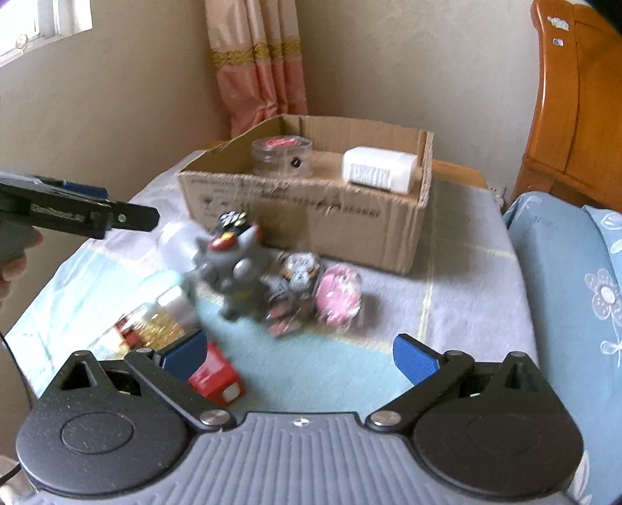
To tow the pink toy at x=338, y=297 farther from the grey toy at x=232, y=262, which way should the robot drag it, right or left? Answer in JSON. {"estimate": "right"}
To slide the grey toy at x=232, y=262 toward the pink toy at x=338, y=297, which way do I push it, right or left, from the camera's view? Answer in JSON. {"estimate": "right"}
